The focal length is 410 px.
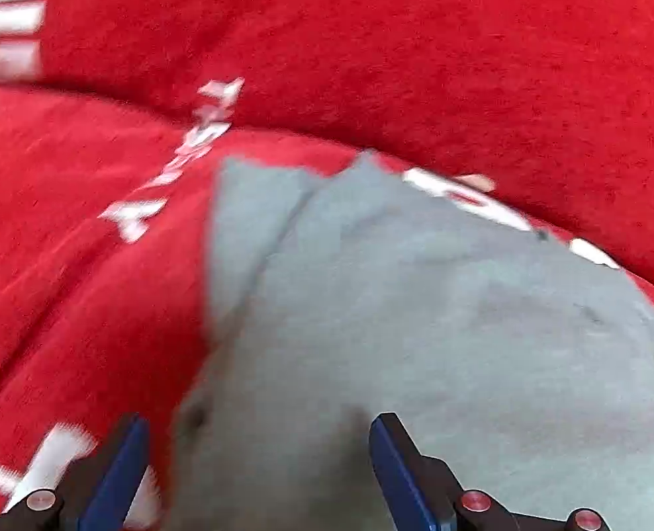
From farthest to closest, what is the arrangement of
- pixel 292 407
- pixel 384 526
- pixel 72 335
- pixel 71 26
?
pixel 71 26
pixel 72 335
pixel 292 407
pixel 384 526

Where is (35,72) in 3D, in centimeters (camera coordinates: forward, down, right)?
(27.8, -19.3, -25.7)

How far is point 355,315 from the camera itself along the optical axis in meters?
0.173

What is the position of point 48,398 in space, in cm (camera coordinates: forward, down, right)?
(13.3, 5.3, -11.4)

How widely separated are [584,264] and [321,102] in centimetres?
27.5

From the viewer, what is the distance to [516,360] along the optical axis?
0.609 ft

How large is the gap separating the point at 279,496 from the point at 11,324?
14.5cm

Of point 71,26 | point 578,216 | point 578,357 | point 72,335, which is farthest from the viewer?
point 578,216

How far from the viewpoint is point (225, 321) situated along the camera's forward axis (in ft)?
0.520

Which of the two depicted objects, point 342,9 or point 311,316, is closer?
point 311,316

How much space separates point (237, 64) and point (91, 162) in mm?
143

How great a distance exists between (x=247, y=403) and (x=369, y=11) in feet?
0.942

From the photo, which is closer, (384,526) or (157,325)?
(384,526)

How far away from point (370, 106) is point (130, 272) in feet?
0.761

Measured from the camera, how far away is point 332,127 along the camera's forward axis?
1.123ft

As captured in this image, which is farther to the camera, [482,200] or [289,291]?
[482,200]

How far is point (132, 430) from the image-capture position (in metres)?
0.091

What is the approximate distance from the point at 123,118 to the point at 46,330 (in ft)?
0.764

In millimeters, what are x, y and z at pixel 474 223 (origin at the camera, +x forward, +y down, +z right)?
(299, -33, 113)

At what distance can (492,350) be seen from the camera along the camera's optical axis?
0.604ft

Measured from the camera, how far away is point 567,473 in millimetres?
147

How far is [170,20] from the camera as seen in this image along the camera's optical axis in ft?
0.881

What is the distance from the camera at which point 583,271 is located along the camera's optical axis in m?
0.313
